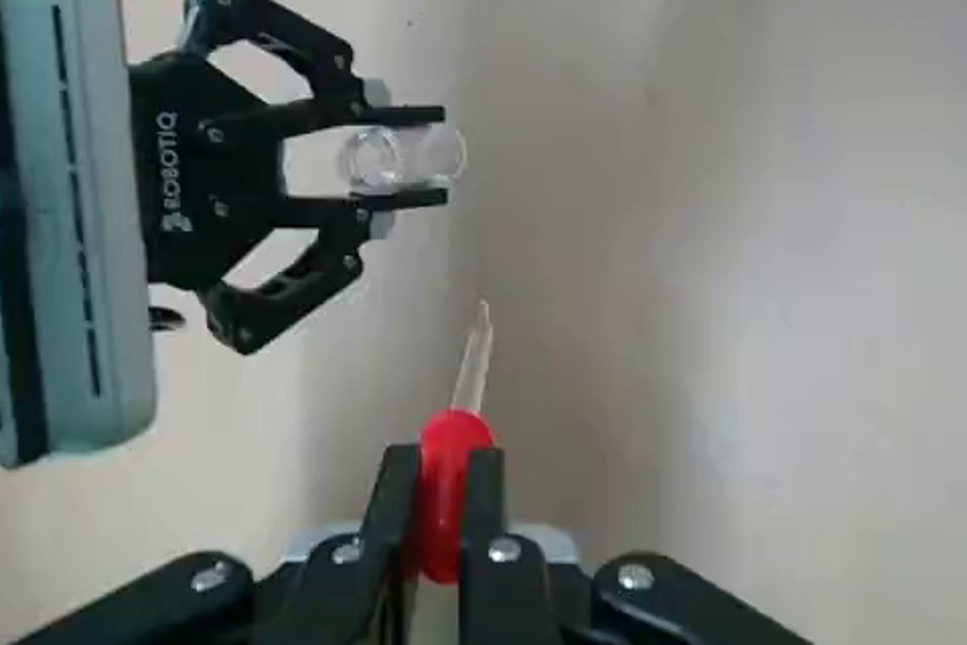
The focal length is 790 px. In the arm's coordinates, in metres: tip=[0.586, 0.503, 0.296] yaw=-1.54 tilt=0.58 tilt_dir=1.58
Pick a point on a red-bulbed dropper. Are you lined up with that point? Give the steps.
Red-bulbed dropper: pixel (453, 457)
Going straight down, the gripper lands at: (792, 266)
Gap right in the image ≈ 0.004 m
Gap up in the image ≈ 0.008 m (as if seen from straight overhead; perspective puts the point's pixel below the landing spot)
Image right, in the arm's axes = (cos(yaw), sin(yaw)) = (cos(-1.54), sin(-1.54)) = (0.031, -1.000)
Image up, in the arm's axes = (-sin(yaw), cos(yaw)) = (1.000, 0.031)
Move = gap right · image right + gap up · image up = 0.004 · (0.031, -1.000) + 0.008 · (1.000, 0.031) = (0.008, -0.004) m
Target = tip + move = (0.586, 0.503) + (0.008, -0.004) = (0.594, 0.499) m
Length of the move = √(0.008² + (-0.004)²) = 0.009 m
Lined up (within 0.02 m)? 0.009 < 0.02, so yes
